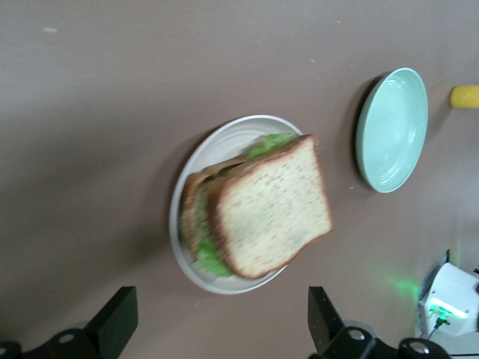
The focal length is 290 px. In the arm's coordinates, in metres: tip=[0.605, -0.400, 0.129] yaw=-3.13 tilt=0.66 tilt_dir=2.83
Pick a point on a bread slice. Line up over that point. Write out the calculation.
Bread slice: pixel (268, 209)
Where the gripper would land: (143, 216)
Error right in the image ≈ 0.099 m
Error up in the image ≈ 0.004 m
Image right, in the arm's axes = (cos(yaw), sin(yaw)) = (cos(-3.13), sin(-3.13)) = (-1.000, -0.012)
Image up, in the arm's axes = (-sin(yaw), cos(yaw)) = (0.012, -1.000)
Move = error right * image right + error up * image up = 0.099 * (-1.000, -0.012) + 0.004 * (0.012, -1.000) = (-0.099, -0.005) m
New position = tip + move = (0.605, -0.400) + (-0.099, -0.005) = (0.506, -0.405) m
Length of the move = sqrt((-0.099)^2 + (-0.005)^2) = 0.099 m
Lined up before moving (within 0.02 m)? 0.099 >= 0.02, so no
